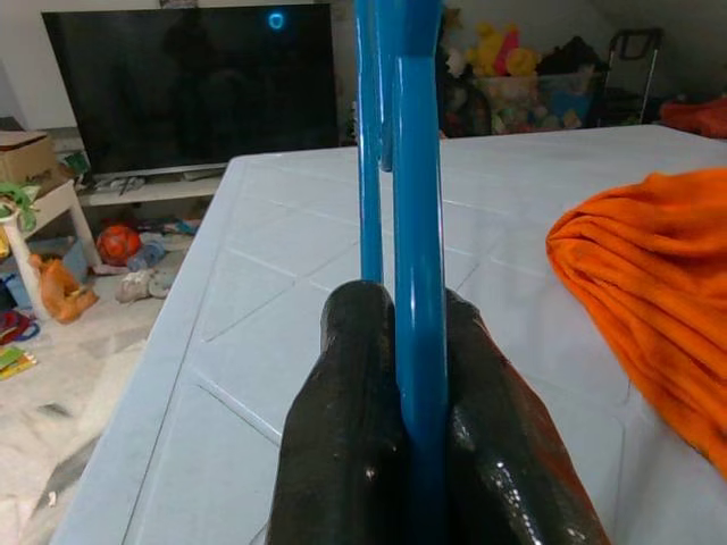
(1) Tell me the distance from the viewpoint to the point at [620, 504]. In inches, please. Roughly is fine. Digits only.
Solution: 7
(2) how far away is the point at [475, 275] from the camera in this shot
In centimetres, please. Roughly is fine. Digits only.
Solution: 33
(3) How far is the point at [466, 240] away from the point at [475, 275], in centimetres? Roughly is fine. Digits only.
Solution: 6
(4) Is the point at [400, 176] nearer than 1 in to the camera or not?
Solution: no
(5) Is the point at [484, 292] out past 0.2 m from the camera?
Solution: yes
